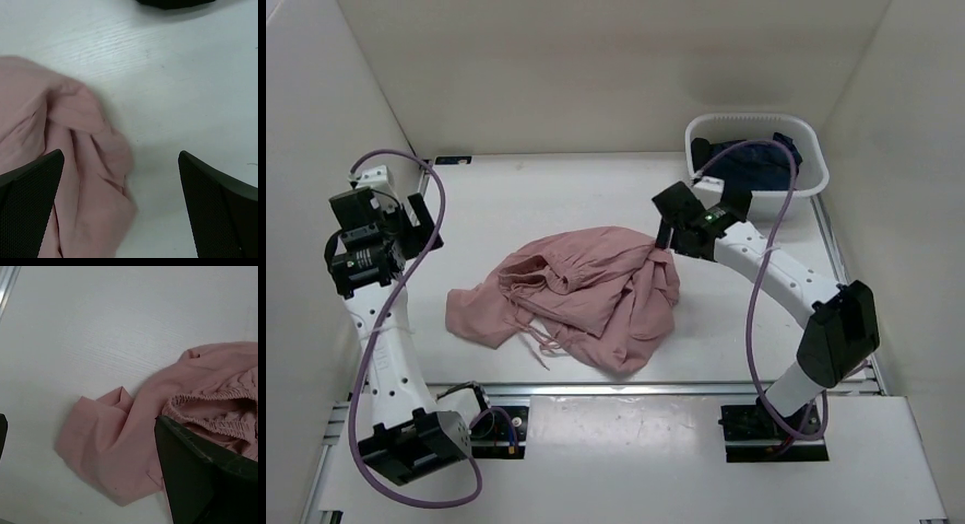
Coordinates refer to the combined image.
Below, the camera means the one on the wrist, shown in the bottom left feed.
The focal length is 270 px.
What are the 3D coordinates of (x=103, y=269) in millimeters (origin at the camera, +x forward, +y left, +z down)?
(419, 39, -196)

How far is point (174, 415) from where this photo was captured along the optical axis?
378mm

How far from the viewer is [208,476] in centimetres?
8.7

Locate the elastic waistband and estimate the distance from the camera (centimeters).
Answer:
(233,412), 41.6 centimeters

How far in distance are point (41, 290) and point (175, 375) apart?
23.9 cm

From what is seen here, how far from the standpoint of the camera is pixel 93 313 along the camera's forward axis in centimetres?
41.4

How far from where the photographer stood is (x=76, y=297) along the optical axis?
410 mm

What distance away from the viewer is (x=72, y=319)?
0.409 metres

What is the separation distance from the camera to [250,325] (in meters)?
0.460

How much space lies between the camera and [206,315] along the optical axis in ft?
1.467

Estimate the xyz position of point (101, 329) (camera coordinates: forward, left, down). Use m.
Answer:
(0.416, 0.042, -0.101)

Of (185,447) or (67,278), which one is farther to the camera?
(67,278)

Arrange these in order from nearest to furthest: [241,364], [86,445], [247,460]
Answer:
[247,460] → [86,445] → [241,364]

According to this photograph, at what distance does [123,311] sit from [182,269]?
11.7 cm

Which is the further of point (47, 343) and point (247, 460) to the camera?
point (47, 343)

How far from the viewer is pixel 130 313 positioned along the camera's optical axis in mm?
425

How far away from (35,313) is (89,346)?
97mm

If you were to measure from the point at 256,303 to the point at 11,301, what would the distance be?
15.20 inches
